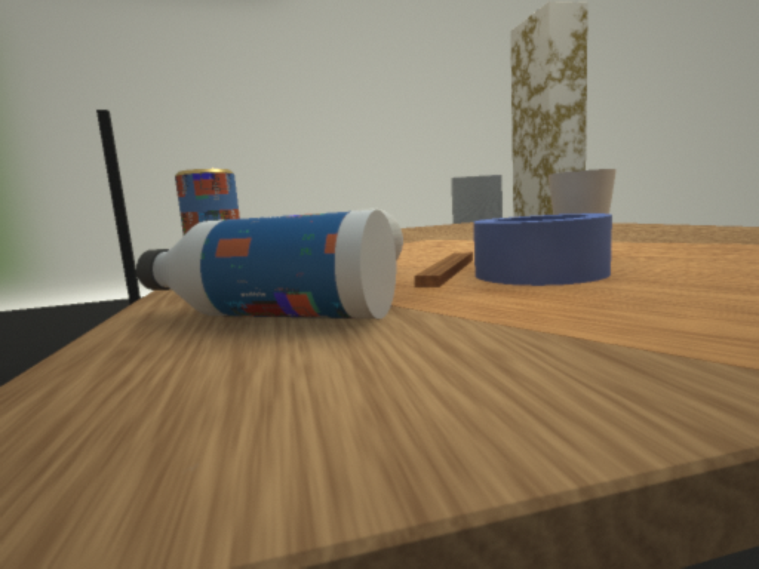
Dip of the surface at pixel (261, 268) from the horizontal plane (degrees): 84
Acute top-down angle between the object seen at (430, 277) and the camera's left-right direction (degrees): 69
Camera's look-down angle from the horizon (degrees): 10
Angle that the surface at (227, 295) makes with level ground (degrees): 66
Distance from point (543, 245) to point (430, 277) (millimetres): 88
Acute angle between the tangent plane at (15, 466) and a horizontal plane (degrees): 0
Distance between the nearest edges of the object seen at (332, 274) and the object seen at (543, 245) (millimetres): 98
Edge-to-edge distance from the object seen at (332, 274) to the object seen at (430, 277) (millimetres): 65
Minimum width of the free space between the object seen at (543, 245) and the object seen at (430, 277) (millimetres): 18
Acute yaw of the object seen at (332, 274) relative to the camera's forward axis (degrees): 70
